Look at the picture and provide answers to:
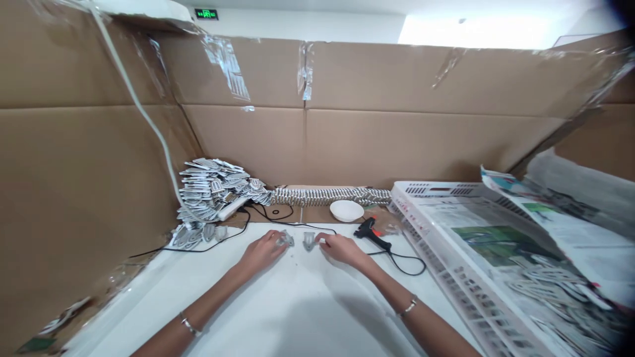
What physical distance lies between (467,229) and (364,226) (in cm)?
31.2

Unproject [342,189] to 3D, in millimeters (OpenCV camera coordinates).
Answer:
(130, 68, 645)

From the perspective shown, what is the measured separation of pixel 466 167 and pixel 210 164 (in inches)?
37.38

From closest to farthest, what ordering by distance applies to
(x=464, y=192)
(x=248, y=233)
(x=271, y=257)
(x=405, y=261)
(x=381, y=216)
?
(x=271, y=257), (x=405, y=261), (x=248, y=233), (x=381, y=216), (x=464, y=192)

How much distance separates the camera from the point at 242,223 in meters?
0.528

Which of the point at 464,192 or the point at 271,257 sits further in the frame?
the point at 464,192

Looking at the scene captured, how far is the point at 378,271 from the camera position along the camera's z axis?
299 millimetres

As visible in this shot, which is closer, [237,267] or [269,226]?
[237,267]

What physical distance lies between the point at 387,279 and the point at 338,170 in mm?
431

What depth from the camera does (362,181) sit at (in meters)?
0.651

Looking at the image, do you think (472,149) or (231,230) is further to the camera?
(472,149)

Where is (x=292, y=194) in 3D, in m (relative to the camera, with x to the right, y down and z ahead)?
(-0.070, 0.085, 0.599)

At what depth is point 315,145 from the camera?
0.527 m

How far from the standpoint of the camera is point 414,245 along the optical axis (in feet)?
1.510

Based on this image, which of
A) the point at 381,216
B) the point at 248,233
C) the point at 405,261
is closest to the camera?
the point at 405,261

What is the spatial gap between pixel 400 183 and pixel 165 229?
78.1cm

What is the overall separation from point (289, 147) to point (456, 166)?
660 millimetres

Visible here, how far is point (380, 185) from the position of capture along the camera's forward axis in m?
0.671

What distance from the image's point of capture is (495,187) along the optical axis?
1.482 feet

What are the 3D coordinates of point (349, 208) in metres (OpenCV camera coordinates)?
(0.138, 0.150, 0.562)

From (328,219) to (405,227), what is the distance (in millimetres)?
257

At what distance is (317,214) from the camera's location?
588 mm

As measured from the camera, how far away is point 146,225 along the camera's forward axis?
414 millimetres
